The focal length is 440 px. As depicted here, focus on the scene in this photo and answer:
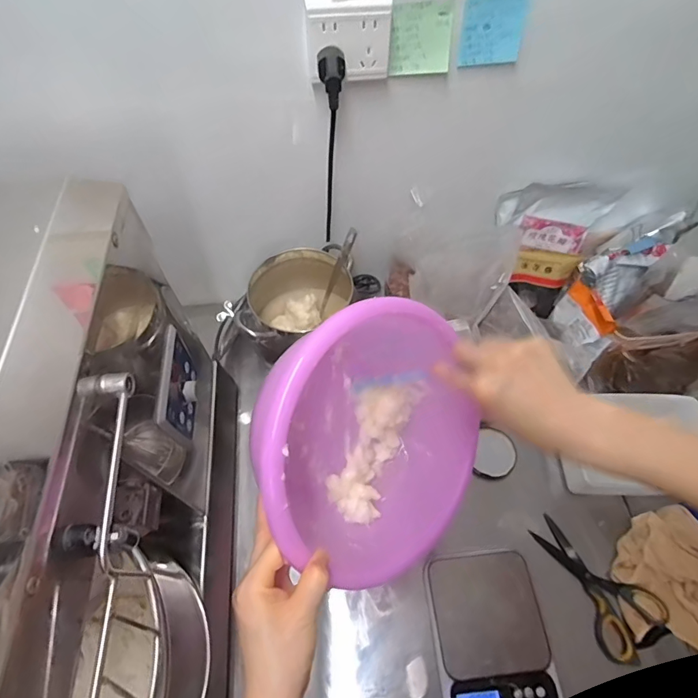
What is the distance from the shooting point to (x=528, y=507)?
2.286 feet

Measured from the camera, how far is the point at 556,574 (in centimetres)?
65.5

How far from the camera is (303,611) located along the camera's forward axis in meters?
0.342

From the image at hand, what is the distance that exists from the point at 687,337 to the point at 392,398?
0.601 m

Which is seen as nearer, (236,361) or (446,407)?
(446,407)

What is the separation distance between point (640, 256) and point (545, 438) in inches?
23.56

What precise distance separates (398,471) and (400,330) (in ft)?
0.566

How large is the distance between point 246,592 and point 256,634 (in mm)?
29

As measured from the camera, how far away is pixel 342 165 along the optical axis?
0.642m

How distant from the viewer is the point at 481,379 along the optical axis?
1.182 ft

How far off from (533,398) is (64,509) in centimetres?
35.3

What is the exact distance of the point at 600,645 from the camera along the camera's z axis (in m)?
0.609

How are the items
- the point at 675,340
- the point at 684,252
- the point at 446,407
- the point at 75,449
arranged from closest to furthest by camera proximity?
1. the point at 75,449
2. the point at 446,407
3. the point at 684,252
4. the point at 675,340

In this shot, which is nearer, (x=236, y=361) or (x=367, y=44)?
(x=367, y=44)

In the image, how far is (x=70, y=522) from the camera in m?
0.301

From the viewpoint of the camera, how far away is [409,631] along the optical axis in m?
0.625

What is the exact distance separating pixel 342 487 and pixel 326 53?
0.488 metres

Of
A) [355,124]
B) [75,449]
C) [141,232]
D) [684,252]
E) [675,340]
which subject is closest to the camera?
[75,449]

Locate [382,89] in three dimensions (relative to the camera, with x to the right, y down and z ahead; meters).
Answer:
(0.044, -0.337, 0.568)

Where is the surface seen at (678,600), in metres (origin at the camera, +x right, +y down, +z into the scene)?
(0.464, 0.355, 0.629)

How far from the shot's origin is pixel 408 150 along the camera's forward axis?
0.650 meters

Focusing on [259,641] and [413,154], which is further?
[413,154]

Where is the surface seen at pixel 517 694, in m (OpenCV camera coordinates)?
(0.216, 0.443, 0.573)
